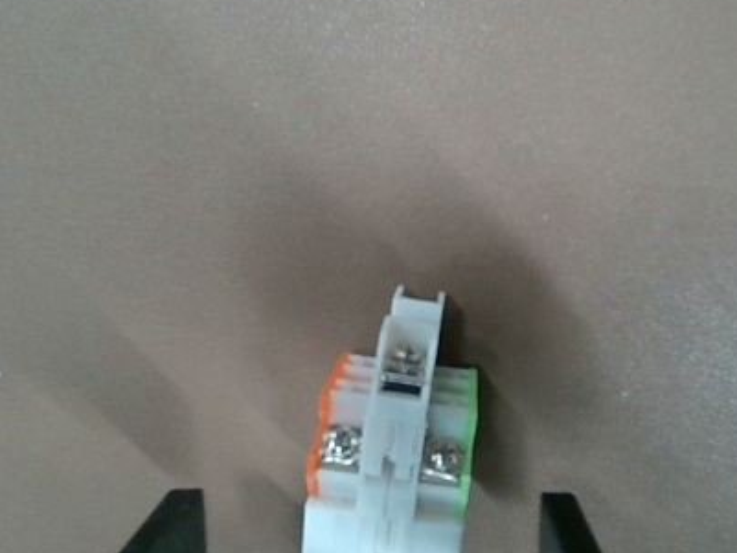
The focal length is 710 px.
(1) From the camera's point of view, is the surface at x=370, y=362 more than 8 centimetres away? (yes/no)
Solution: yes
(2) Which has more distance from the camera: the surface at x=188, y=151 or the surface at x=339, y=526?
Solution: The surface at x=188, y=151 is the more distant one.
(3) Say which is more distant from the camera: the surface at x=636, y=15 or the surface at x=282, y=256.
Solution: The surface at x=282, y=256 lies farther out.
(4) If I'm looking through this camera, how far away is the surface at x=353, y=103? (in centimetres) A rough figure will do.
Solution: About 15 centimetres from the camera.
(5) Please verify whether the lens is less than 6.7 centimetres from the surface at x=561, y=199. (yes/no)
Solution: no
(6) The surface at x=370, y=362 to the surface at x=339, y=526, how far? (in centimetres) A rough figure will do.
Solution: My estimate is 3 centimetres.
